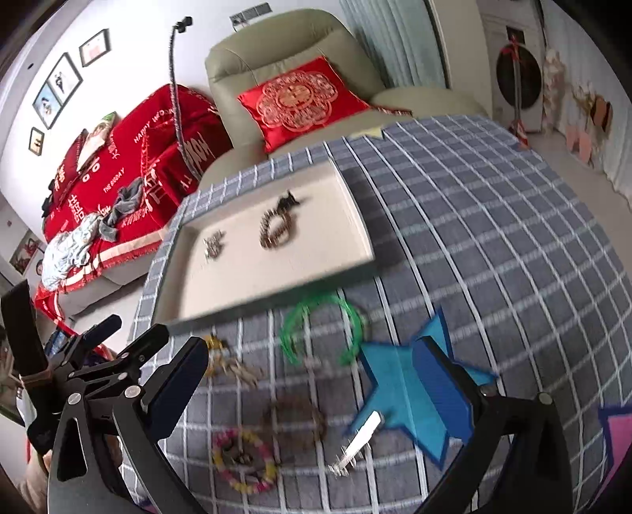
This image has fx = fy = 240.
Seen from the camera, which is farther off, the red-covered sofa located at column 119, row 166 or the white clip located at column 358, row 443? The red-covered sofa.
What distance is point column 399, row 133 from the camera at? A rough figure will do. Approx. 389 mm.
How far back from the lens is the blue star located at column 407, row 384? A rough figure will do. Approx. 170 mm.
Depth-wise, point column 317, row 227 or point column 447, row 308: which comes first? Point column 447, row 308.
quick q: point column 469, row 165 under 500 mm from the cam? Yes.
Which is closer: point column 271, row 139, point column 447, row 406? Point column 447, row 406.
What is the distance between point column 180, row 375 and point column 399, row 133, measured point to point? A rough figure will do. Approx. 486 mm.
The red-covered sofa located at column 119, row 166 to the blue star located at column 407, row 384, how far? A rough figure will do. Approx. 1947 mm.
